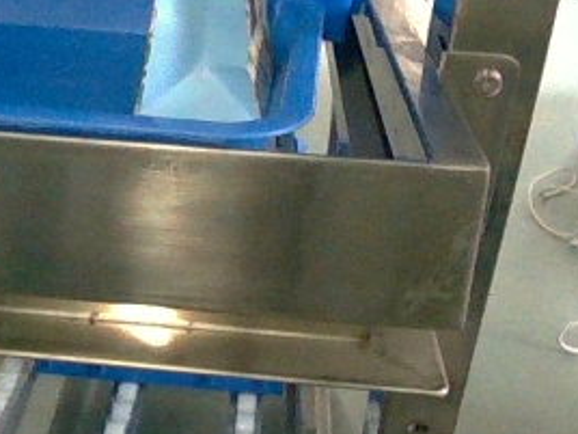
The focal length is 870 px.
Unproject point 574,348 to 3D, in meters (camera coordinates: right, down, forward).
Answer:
(0.422, 0.193, 1.346)

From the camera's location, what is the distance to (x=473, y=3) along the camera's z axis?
1.386 feet

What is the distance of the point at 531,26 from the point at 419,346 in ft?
0.540

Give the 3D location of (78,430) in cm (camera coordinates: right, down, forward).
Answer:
(-24.2, 24.4, 101.0)

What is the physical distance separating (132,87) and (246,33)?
9.5cm

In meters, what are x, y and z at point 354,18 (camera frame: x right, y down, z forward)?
(0.042, -0.126, 0.549)

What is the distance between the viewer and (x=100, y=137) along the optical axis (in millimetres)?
316

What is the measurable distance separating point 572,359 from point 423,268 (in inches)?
41.87

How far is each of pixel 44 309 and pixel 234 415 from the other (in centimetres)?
69.7

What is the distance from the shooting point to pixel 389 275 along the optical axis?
1.139 feet

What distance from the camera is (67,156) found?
1.037 ft

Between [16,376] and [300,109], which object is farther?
[16,376]

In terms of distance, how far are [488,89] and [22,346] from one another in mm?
255

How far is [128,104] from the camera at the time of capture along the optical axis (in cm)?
42.3

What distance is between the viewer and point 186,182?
32.3 centimetres

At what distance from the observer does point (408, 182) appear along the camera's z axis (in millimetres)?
331

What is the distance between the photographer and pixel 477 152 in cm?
35.4

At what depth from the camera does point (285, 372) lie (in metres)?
0.389

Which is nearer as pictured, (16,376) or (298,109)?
(298,109)

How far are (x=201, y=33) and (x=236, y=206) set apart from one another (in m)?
0.091
